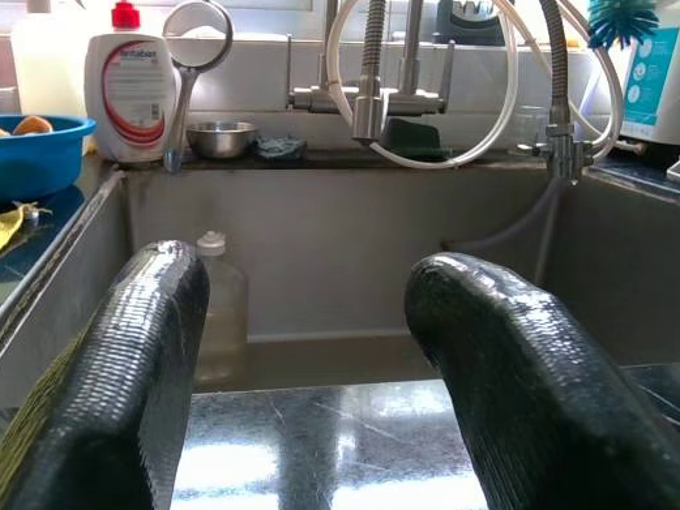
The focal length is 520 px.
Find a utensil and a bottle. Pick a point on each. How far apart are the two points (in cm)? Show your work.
Utensil: at (216, 141), depth ~ 58.3 cm
Bottle: at (128, 69), depth ~ 54.2 cm
Offset across the image ~ 11.0 cm
Depth offset = 58.3 - 54.2 = 4.1 cm
Distance = sqrt(offset across the image**2 + depth offset**2) = sqrt(11.0**2 + 4.1**2) = 11.7 cm
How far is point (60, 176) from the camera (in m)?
0.44
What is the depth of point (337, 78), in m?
0.58
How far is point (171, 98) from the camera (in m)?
0.57
